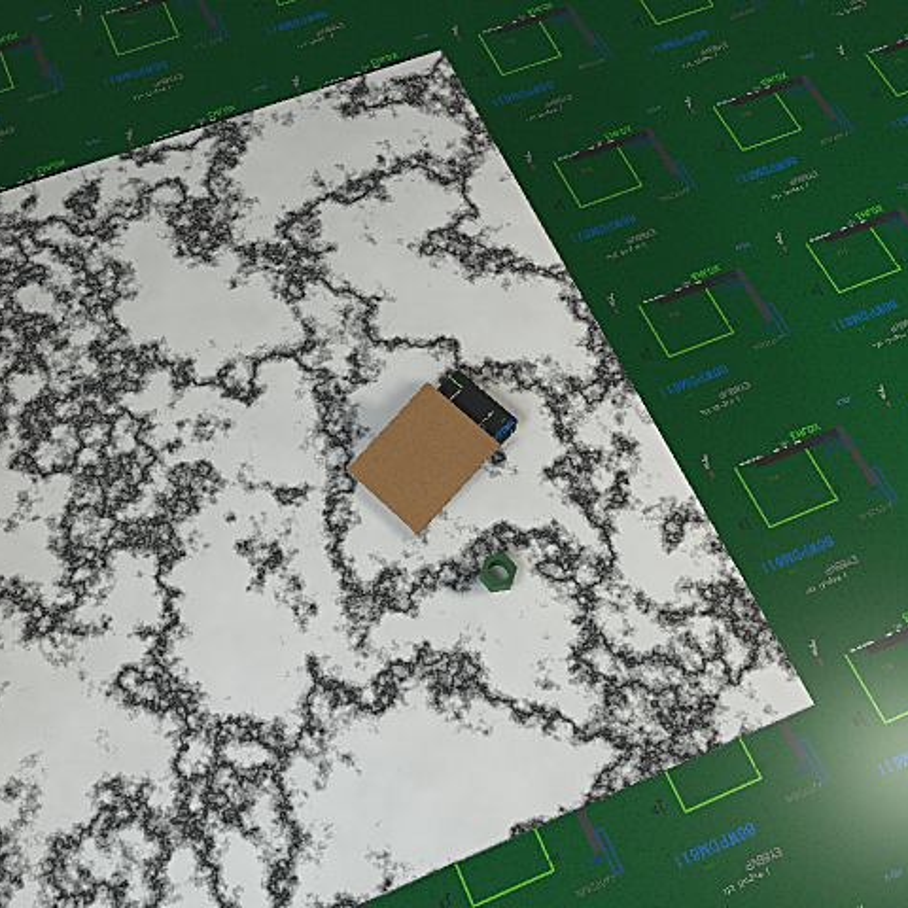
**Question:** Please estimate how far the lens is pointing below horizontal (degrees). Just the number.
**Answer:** 65

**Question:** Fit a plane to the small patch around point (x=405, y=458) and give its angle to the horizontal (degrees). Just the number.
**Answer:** 16

